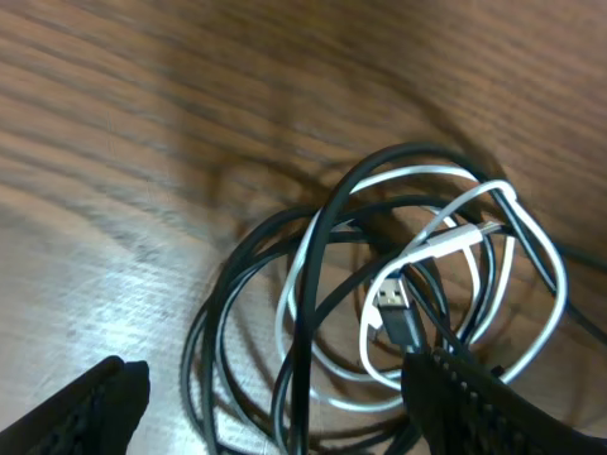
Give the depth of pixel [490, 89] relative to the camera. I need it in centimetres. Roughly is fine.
18 cm

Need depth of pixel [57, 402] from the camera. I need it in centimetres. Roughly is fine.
7 cm

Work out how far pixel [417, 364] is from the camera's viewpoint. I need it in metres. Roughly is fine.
0.10 m

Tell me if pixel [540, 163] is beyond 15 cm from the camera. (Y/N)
Y

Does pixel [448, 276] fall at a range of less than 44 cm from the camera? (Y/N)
Y

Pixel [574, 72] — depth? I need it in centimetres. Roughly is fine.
19 cm

